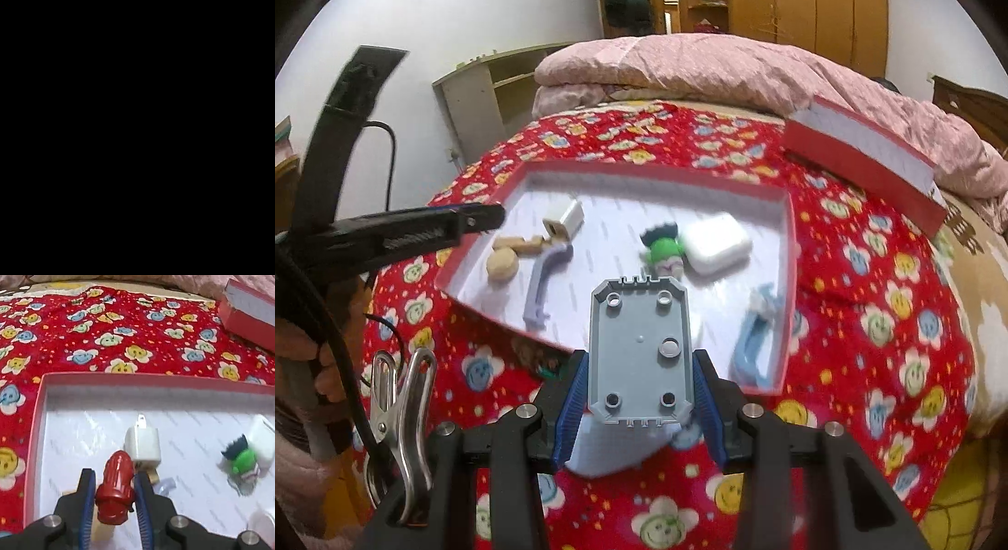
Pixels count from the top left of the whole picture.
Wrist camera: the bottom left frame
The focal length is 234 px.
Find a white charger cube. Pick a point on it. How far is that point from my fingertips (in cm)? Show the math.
Where the fingertips would meet: pixel (111, 477), depth ≈ 13.1 cm
White charger cube: pixel (143, 442), depth ≈ 17.7 cm
Ahead = object depth - fingertip depth = 17.7 - 13.1 = 4.6 cm
Right of the fingertips ≈ 2.4 cm
Down from the fingertips ≈ -1.5 cm
Total distance = √(ahead² + right² + down²) = √(4.6² + 2.4² + (-1.5)²) = 5.4 cm
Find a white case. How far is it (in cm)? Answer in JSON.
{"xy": [265, 436], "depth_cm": 19.9}
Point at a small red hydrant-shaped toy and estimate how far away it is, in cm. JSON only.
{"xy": [117, 487], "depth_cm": 10.9}
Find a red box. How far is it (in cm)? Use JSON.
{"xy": [33, 446], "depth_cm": 16.4}
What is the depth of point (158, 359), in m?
0.29
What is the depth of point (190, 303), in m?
0.49
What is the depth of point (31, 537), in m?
0.07
